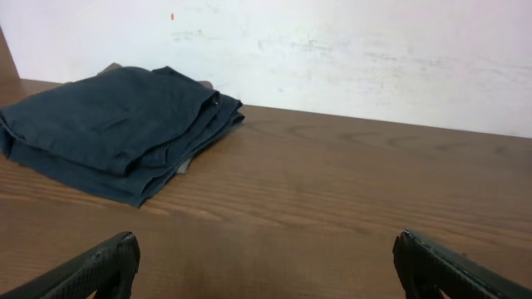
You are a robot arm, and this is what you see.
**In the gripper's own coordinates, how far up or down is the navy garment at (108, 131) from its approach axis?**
7.0 centimetres down

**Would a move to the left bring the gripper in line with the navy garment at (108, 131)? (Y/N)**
Y

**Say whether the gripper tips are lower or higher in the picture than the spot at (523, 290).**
higher

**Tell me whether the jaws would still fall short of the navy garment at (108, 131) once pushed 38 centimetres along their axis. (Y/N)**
N

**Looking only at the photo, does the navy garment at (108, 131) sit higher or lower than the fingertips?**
higher

